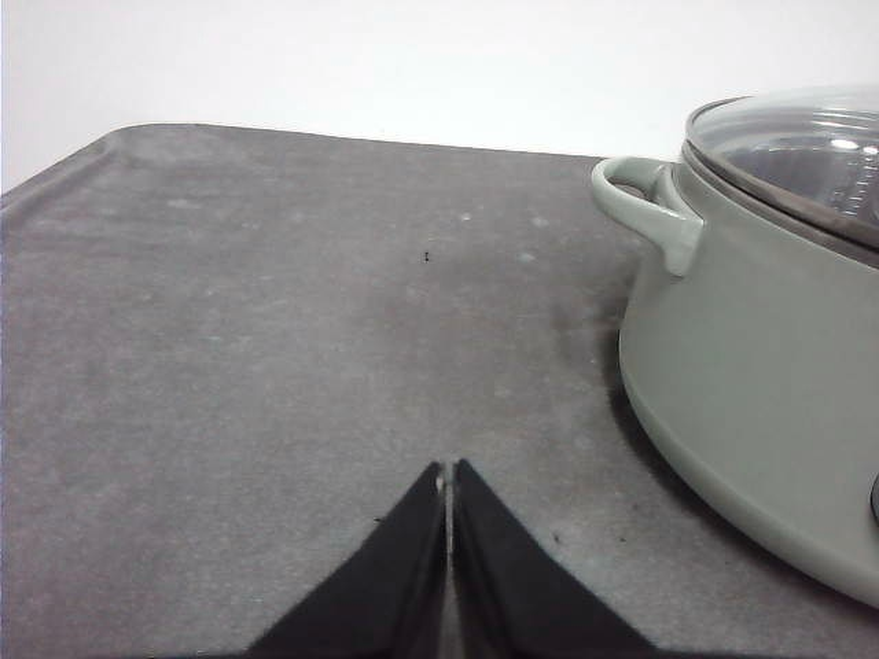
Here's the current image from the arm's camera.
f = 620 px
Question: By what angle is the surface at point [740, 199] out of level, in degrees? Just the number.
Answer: 65

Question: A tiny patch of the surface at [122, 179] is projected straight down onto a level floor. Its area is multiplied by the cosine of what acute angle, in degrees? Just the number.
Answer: 0

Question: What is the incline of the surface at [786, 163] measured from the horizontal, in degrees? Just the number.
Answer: 60

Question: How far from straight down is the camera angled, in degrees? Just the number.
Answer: 57

